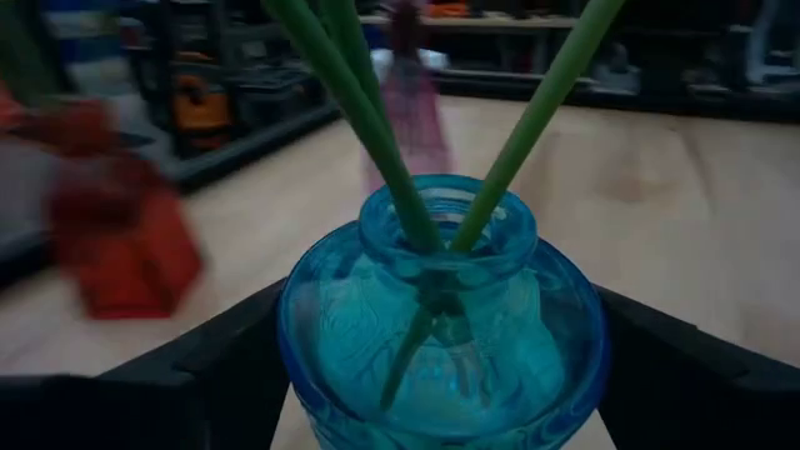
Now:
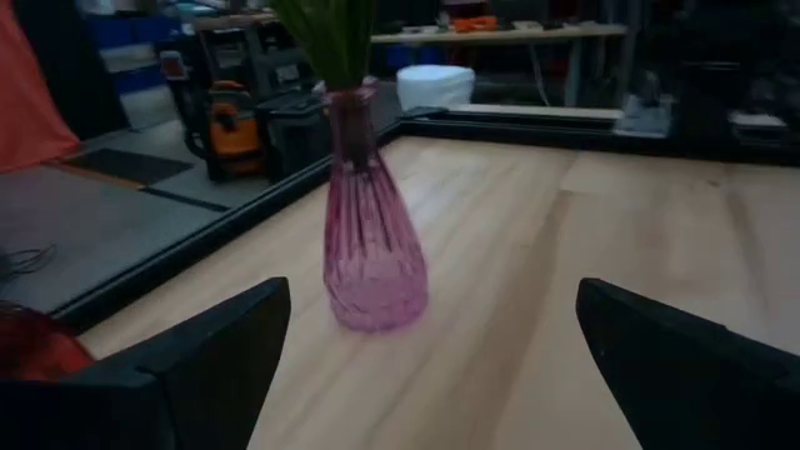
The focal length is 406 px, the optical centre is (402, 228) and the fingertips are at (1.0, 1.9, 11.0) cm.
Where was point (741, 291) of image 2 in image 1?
[697, 194]
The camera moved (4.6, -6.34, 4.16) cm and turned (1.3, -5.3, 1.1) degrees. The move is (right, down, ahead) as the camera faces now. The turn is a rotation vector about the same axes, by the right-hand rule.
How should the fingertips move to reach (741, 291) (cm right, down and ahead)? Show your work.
Match in image 1: (697, 194)
Lens distortion: small
With the camera's turn undone = (697, 194) rotated by (-1.3, 5.3, -1.1) degrees = (757, 195)
Parallax in y = 195 - 291 = -96 px
Pixels from centre = 195 - 228 = -33 px
Depth = (focal length * move down - pixels from centre * move ahead) / parallax = (406 * (-6.34) - (-33) * 4.16) / (-96) = (-2574.04 - (-137.28)) / (-96) = -2436.76 / (-96) = 25.4 cm
Right of the camera ≈ 21.5 cm
Down from the camera ≈ 4.0 cm
From the fingertips = (right, down, depth) - fingertips = (21.5, 4.0, 25.4) - (1.0, 1.9, 11.0) = (20.5, 2.1, 14.4) cm
Would closing now pinch that exact spot? no
